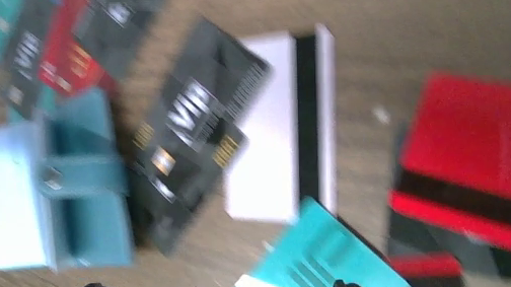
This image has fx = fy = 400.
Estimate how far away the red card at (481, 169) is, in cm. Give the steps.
True size ≈ 5.5 cm
Edge pixels: (464, 232), (506, 84)
Apparent size = √((506 − 464)² + (232 − 84)²) = 154 px
Depth = focal length × true size / apparent size = 400 × 5.5 / 154 = 14.3 cm
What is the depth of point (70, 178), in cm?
21.2
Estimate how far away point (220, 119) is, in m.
0.200
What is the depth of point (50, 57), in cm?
26.9
